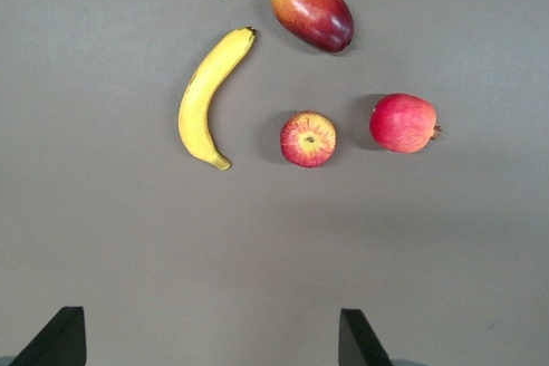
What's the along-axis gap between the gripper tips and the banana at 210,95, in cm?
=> It's 41.4 cm.
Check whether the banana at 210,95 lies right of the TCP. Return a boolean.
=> False
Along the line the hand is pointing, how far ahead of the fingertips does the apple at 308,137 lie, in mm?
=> About 379 mm along the axis.
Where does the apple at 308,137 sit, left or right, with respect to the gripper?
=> I'd say right.
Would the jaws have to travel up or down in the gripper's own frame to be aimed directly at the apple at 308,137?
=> Shift up.
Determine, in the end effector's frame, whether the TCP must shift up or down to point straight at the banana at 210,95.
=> It's up.
